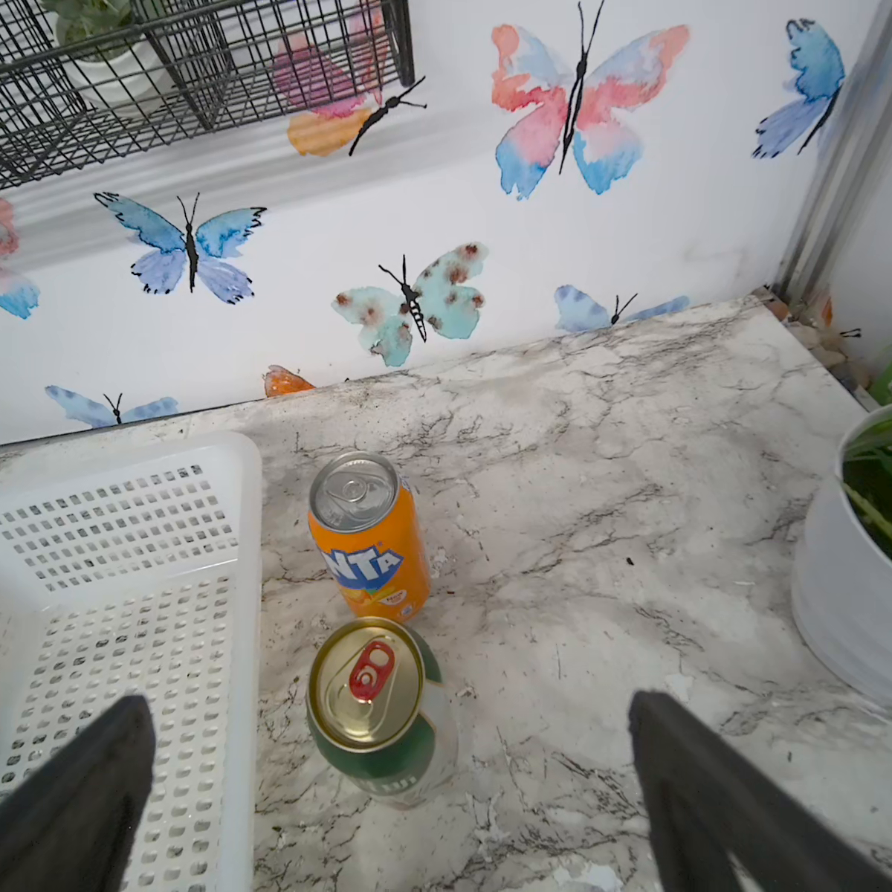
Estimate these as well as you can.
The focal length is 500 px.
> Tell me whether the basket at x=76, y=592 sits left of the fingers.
yes
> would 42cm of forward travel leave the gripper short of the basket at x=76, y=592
no
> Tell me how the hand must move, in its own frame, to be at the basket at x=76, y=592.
left 24.9cm / down 19.4cm / forward 24.7cm
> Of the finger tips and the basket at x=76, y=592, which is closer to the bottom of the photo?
the finger tips
